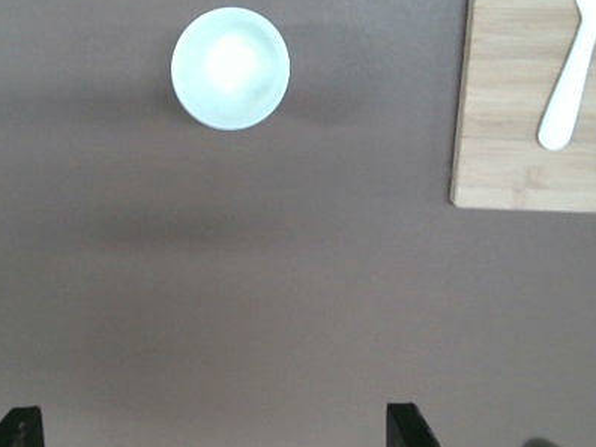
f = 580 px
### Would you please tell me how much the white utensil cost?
Sorry, the photo can't show its price.

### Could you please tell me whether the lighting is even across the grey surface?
No, the surface has some darker, shadowy patches and some lighter areas.

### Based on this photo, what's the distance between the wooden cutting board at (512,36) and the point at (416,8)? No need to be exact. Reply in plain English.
Looks like 0.07 m.

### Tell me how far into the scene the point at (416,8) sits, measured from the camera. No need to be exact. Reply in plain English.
Approximately 0.43 m.

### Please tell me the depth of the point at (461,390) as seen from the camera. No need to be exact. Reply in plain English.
Estimated at 0.52 m.

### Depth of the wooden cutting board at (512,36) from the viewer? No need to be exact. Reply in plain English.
0.42 m.

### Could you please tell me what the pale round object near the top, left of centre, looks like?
It looks like a round, pale bowl or similar dish.

